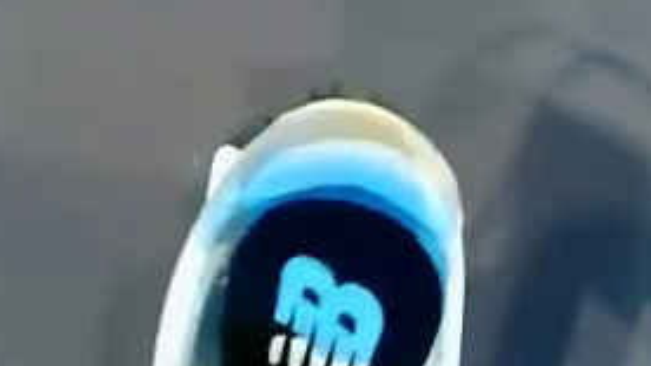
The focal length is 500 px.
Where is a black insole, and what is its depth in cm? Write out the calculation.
Location: (300, 260)
Edge pixels: (222, 314), (435, 334)
Size in pixels = sqrt((435 - 222)^2 + (334 - 314)^2) = 214 px
Physical size ≈ 5.7 cm
Distance = focal length * physical size / size in pixels = 500 * 5.7 / 214 = 13.3 cm
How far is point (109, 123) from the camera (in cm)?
21.1
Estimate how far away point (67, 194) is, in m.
0.21
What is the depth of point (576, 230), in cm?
23.2
